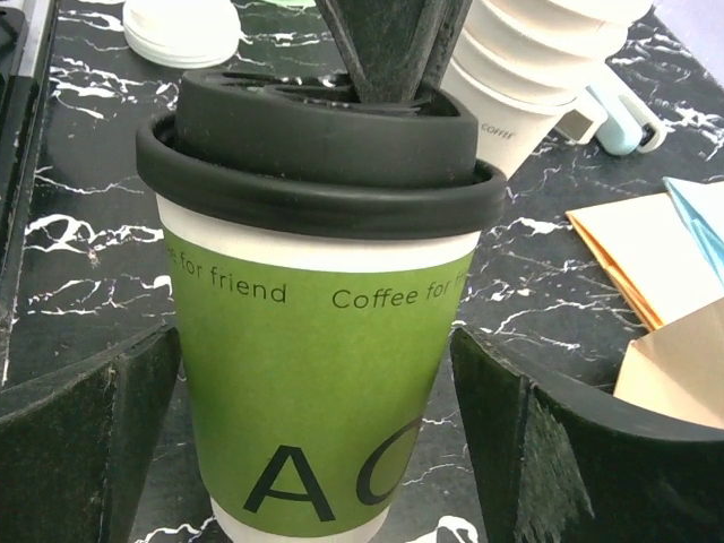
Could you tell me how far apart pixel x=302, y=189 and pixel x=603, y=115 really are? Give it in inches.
17.4
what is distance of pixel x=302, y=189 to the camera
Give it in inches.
3.3
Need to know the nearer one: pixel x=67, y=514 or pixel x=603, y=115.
pixel x=67, y=514
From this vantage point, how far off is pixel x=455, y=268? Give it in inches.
4.1
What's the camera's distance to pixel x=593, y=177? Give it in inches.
17.0
